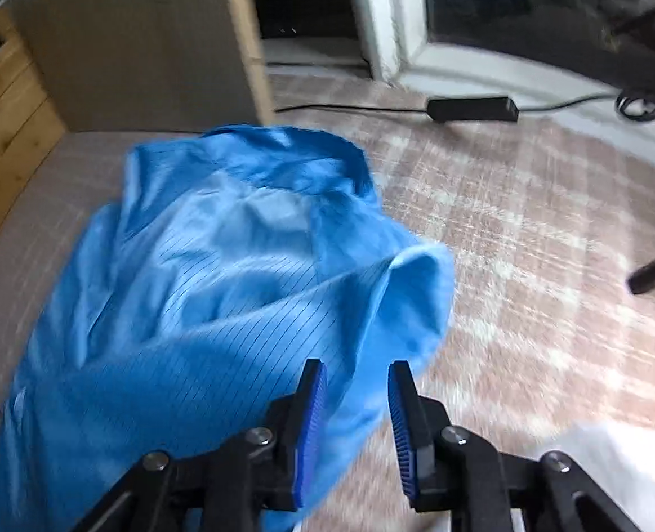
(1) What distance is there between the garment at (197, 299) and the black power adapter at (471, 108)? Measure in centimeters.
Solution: Best guess: 23.6 cm.
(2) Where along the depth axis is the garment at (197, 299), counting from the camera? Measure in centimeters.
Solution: The depth is 21.9 cm.
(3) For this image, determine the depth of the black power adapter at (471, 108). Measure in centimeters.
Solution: The depth is 22.3 cm.
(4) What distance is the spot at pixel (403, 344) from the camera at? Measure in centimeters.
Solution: Estimated at 17.9 cm.
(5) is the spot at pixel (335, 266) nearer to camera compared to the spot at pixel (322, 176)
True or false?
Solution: True
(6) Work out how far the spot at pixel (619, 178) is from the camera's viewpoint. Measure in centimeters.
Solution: Around 20.0 cm.
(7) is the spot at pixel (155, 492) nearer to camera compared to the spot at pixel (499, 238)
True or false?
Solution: True
